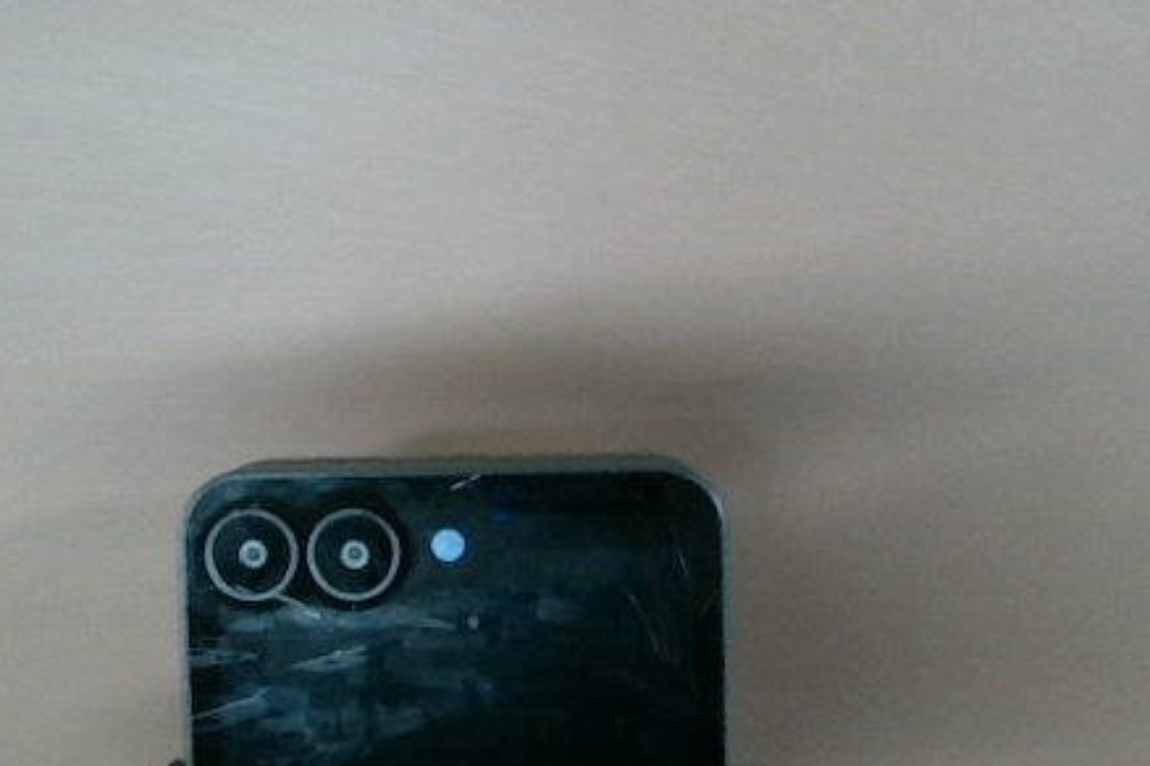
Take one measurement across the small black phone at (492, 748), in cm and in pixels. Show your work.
Physical size ~ 7.0 cm
Opposite edges: (190, 753), (723, 745)
Size in pixels = sqrt((723 - 190)**2 + (753 - 745)**2) = 533 px
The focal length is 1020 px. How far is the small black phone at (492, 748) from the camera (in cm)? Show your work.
Depth = focal length * physical size / size in pixels = 1020 * 7.0 / 533 = 13.4 cm
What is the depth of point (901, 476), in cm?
21.2
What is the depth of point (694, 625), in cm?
13.2
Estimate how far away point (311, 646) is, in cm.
13.1
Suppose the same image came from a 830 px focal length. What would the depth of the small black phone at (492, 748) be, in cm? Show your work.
Depth = focal length * physical size / size in pixels = 830 * 7.0 / 533 = 10.9 cm
